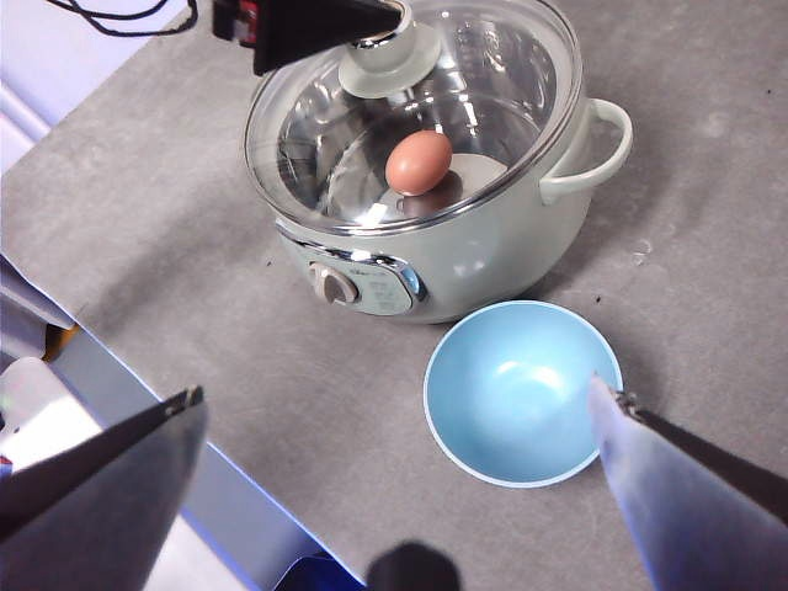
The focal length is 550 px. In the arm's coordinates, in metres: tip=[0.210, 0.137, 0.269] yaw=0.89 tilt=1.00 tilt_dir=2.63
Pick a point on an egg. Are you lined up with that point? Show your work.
Egg: at (419, 161)
Going straight down, the gripper lands at: (504, 573)
Error right in the image ≈ -0.030 m
Error up in the image ≈ 0.268 m
Image right, in the arm's axes = (cos(yaw), sin(yaw)) = (cos(0.89), sin(0.89)) = (0.629, 0.777)
Image up, in the arm's axes = (-sin(yaw), cos(yaw)) = (-0.777, 0.629)
Move = error right × image right + error up × image up = -0.030 × (0.629, 0.777) + 0.268 × (-0.777, 0.629) = (-0.227, 0.145) m
Goal = tip + move = (0.210, 0.137) + (-0.227, 0.145) = (-0.017, 0.282) m
Length of the move = √((-0.227)² + 0.145²) = 0.269 m
Lined up (within 0.02 m)? 0.269 ≥ 0.02, so no
